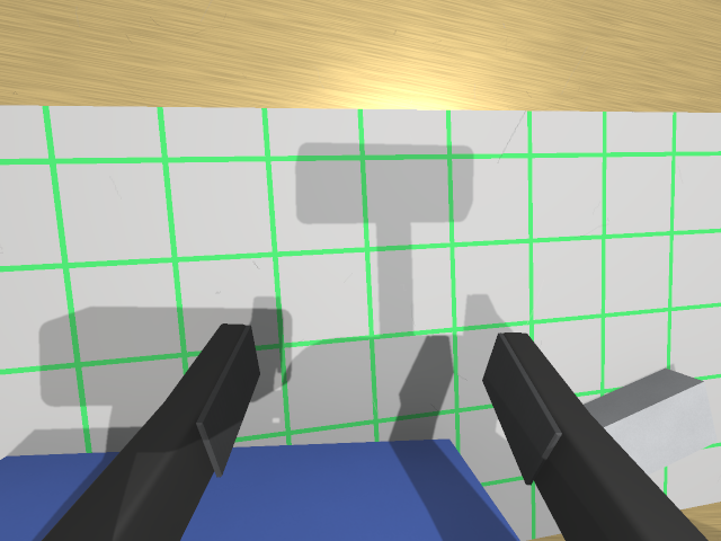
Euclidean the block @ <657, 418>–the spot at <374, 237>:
0.16 m.
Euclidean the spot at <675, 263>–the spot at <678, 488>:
0.12 m.
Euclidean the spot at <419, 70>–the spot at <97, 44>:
0.13 m.
